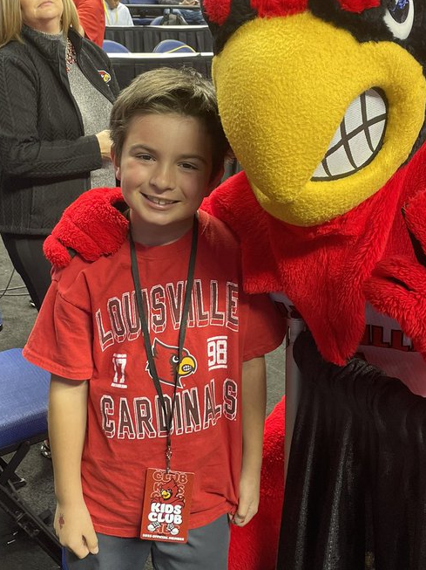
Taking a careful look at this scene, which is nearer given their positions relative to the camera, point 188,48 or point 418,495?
point 418,495

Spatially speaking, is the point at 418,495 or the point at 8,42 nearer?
the point at 418,495

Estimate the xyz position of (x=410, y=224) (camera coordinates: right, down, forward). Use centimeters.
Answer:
(20, -6, 74)

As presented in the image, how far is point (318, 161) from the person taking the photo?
658mm

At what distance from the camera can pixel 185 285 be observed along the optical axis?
1.17 metres

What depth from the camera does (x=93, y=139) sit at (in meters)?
2.08

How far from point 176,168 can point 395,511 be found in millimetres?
525

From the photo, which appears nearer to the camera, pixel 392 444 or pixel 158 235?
pixel 392 444

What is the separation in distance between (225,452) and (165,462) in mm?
100

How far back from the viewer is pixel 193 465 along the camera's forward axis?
1.22 m

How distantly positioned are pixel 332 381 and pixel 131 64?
5.21 meters

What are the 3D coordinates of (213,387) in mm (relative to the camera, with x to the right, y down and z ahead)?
(2, 162, 1202)

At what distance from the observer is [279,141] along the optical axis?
0.64 m

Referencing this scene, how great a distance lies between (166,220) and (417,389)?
0.41 m

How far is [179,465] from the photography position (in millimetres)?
1221

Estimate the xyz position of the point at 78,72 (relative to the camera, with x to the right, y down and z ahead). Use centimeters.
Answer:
(-39, -62, 217)

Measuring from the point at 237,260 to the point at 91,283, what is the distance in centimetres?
23

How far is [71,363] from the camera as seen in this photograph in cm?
116

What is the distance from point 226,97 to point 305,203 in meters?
0.12

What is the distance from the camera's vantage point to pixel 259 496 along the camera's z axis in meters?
1.27

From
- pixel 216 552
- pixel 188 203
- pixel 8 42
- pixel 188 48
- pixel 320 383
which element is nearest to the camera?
pixel 320 383

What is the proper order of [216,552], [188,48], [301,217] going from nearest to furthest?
1. [301,217]
2. [216,552]
3. [188,48]

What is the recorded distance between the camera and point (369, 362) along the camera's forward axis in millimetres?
946
